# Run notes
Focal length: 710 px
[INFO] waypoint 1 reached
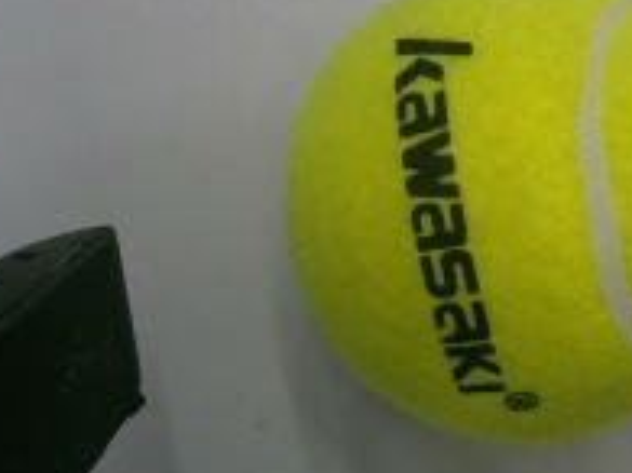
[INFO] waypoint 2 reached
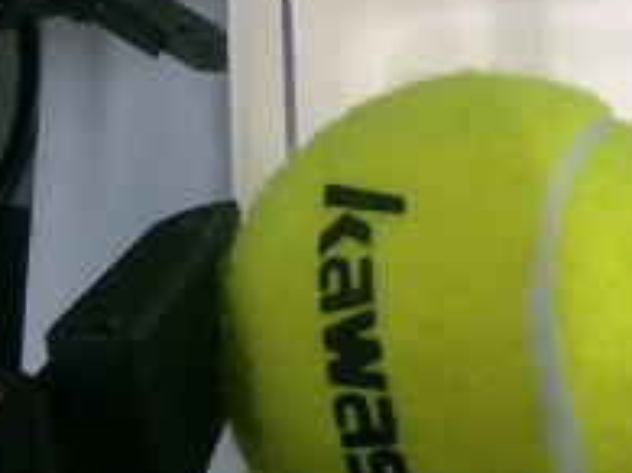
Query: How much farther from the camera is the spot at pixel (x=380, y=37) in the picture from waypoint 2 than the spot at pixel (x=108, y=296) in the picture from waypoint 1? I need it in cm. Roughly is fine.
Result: 20
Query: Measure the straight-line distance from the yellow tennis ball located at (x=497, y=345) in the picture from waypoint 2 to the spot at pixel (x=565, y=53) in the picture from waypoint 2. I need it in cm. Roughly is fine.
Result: 25
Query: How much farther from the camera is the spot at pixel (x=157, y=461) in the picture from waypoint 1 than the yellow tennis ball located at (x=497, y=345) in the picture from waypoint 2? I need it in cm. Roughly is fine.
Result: 7
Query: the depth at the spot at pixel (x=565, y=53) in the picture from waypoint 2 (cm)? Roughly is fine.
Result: 28
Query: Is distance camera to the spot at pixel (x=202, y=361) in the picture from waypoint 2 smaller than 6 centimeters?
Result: no
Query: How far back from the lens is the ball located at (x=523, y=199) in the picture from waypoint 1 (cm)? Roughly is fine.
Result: 7
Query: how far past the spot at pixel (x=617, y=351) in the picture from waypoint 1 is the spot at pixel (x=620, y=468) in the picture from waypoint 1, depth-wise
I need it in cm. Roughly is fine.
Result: 5
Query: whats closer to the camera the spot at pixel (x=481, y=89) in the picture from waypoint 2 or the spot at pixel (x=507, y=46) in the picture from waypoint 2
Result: spot at pixel (x=481, y=89) in the picture from waypoint 2
